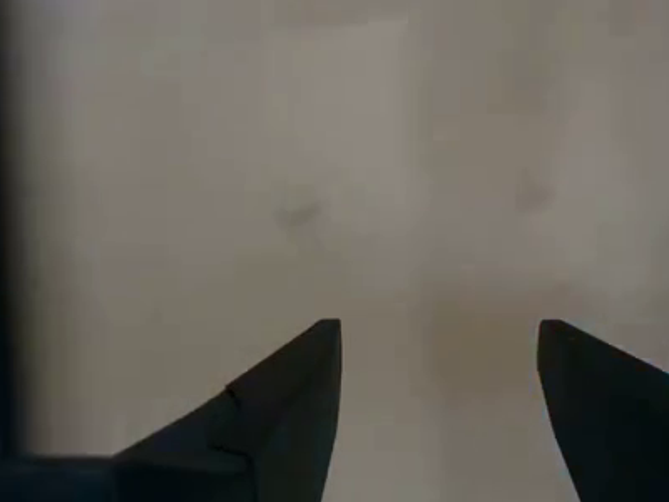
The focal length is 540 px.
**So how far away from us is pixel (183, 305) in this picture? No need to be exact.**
17 centimetres

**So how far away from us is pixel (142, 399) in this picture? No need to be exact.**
18 centimetres

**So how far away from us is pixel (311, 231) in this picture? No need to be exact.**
17 centimetres

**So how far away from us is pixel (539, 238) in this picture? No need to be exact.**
16 centimetres

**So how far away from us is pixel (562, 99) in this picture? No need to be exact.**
16 centimetres

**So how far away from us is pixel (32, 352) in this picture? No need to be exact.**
18 centimetres

